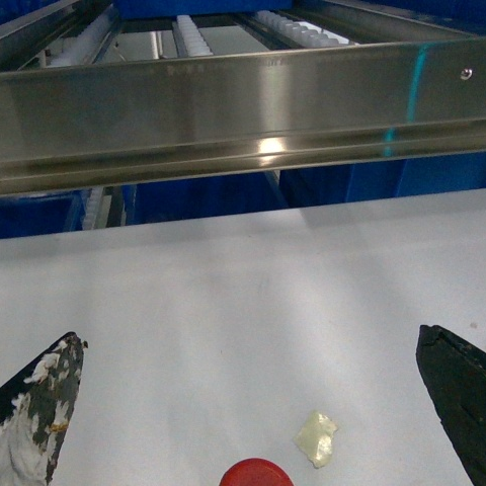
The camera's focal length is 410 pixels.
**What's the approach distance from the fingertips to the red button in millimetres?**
40

